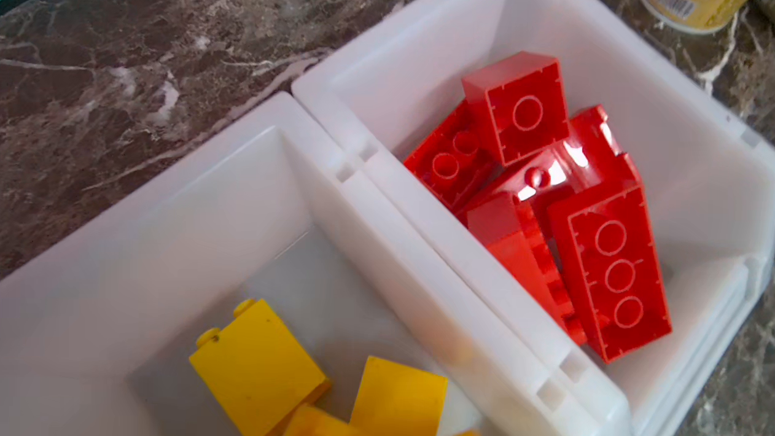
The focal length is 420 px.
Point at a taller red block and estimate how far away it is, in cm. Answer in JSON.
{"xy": [602, 229], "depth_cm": 16.1}
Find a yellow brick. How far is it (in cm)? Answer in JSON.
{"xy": [253, 365], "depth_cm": 14.8}
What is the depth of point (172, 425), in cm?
16.2
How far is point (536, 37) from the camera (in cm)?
18.8
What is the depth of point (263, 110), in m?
0.135
